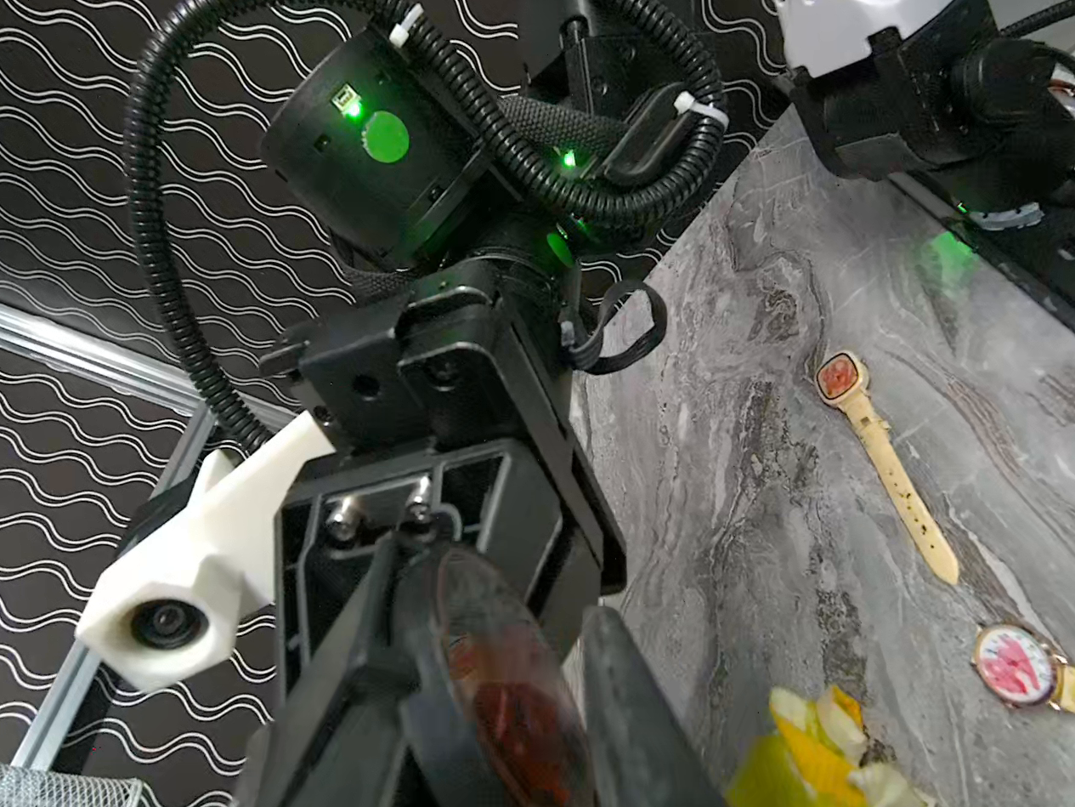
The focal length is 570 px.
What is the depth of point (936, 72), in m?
0.259
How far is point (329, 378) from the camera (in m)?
0.123
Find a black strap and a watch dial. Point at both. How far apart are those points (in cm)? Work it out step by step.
Black strap: at (585, 355), depth ≈ 16.3 cm
Watch dial: at (1015, 667), depth ≈ 25.6 cm
Offset across the image ≈ 24.7 cm
Depth offset = 25.6 - 16.3 = 9.3 cm
Total distance = √(offset across the image² + depth offset²) = √(24.7² + 9.3²) = 26.4 cm
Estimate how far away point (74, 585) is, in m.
0.633
